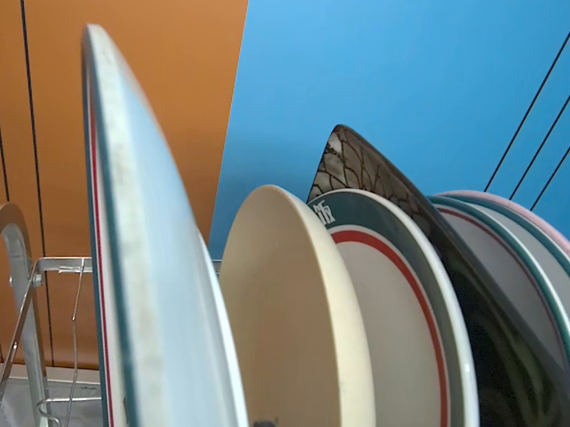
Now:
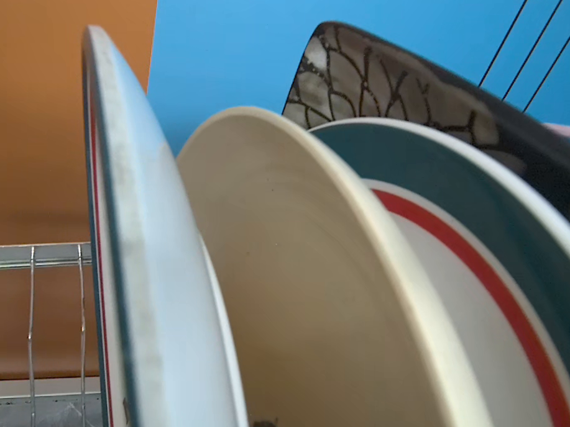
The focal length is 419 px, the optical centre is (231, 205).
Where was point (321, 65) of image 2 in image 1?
[338, 150]
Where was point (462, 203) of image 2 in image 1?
[400, 244]
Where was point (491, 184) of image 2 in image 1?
[407, 235]
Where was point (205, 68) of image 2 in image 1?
[269, 130]
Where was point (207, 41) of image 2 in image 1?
[271, 111]
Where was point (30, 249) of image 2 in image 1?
hidden
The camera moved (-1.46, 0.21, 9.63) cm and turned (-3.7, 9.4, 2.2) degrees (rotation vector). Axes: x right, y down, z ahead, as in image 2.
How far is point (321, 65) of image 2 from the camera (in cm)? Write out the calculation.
Match in image 1: (338, 150)
Lens distortion: small, but non-square pixels can throw off triangulation
Estimated depth ≈ 16.7 cm
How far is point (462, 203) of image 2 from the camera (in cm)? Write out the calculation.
Match in image 1: (400, 244)
Lens distortion: small
With the camera's turn undone = (400, 244) rotated by (3.7, -9.4, -2.2) degrees = (325, 211)
Shift in x = 325 - 462 = -137 px
Pixels from centre = 325 - 231 = 94 px
Depth = (focal length × move right - pixels from centre × move ahead) / shift = (419 × (-1.46) - 94 × 9.63) / (-137) = (-611.74 - 905.22) / (-137) = -1516.96 / (-137) = 11.1 cm
